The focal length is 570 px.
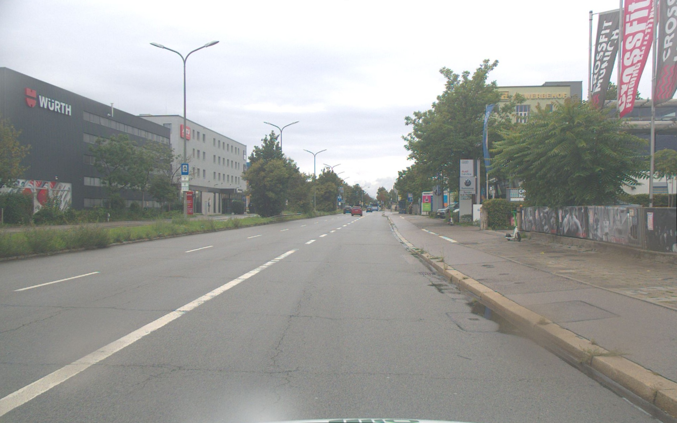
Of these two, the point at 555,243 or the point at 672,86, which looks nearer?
the point at 672,86

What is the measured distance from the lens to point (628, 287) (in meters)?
10.2

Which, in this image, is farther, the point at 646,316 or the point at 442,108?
the point at 442,108

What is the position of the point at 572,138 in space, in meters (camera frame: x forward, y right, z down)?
(17.98, 7.20, -2.09)

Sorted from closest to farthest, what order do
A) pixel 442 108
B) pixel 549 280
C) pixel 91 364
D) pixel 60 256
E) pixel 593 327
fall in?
pixel 91 364 < pixel 593 327 < pixel 549 280 < pixel 60 256 < pixel 442 108

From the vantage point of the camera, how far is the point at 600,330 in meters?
7.18

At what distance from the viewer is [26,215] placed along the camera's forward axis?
43.4 m

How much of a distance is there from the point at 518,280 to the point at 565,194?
8.08 m

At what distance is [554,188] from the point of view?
20.8 m

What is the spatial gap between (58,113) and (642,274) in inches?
2190

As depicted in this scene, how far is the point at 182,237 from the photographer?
28136mm

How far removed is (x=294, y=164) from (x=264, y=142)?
3.54 meters

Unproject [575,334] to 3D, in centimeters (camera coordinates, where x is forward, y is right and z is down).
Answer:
(703, 285, 149)

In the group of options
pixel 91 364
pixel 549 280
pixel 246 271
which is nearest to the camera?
pixel 91 364

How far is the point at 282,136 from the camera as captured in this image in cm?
6365

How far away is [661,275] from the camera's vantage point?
38.0 ft

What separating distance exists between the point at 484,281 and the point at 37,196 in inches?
1983

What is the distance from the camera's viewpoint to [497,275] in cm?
1311

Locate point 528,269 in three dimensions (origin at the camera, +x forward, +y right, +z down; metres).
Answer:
(13.77, 4.46, 1.41)

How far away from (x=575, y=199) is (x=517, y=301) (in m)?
9.73

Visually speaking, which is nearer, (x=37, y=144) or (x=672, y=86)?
(x=672, y=86)

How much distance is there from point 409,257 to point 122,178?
47.3 meters

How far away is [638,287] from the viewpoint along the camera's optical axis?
10056 mm
